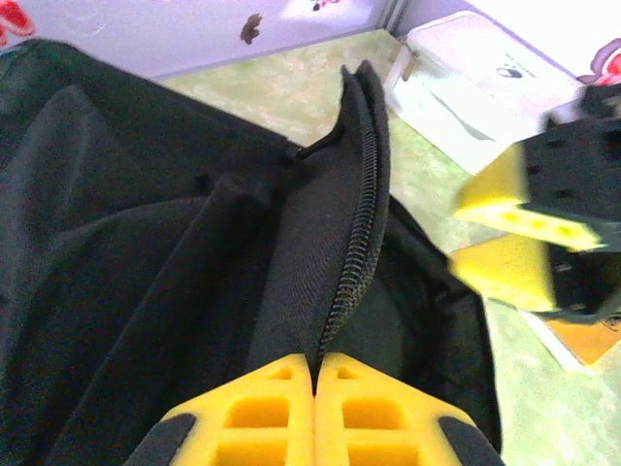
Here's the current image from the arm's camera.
### Need depth of the spot at pixel [186, 190] from the camera. Answer in cm.
27.5 cm

### From where this photo was taken, how far away is the spot at pixel [70, 271]? Answer in cm.
20.0 cm

### I'd like the distance from the camera to the spot at pixel [363, 15]. Answer in cm.
65.5 cm

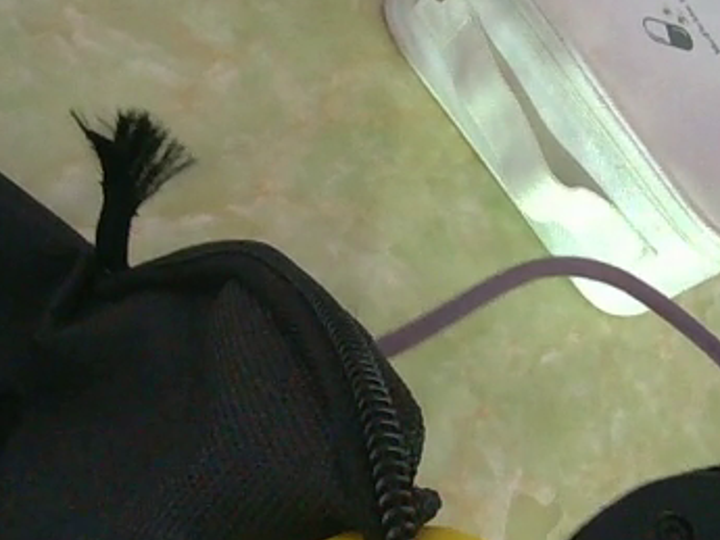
### Need depth of the spot at pixel [516, 182] from the camera. Answer in cm.
45.3 cm

### From where this photo was taken, how far away is the spot at pixel [213, 96]? Answer in cm.
41.0 cm

### I'd like the distance from the camera to the spot at pixel [577, 184]. Answer in cm.
42.7 cm

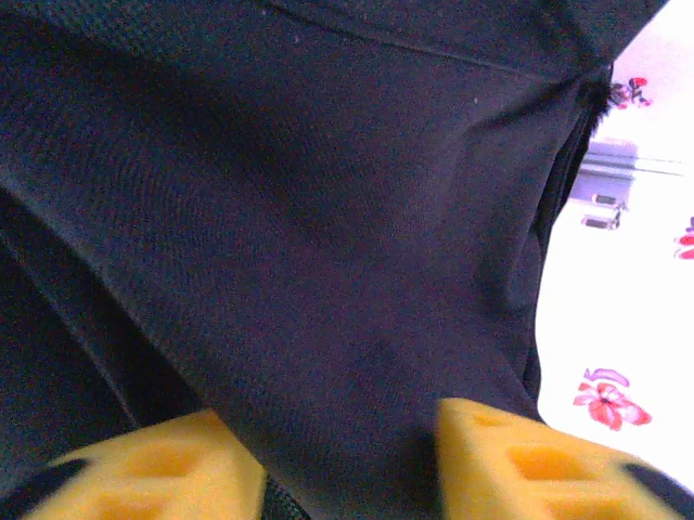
### Need depth of the spot at pixel [419, 239] from the camera. Answer in cm.
14.7 cm

### From where this photo was taken, how far away is the spot at pixel [301, 16]? Answer in cm.
8.6 cm

### I'd like the distance from the camera to the spot at pixel [646, 108]. Answer in cm.
55.5 cm

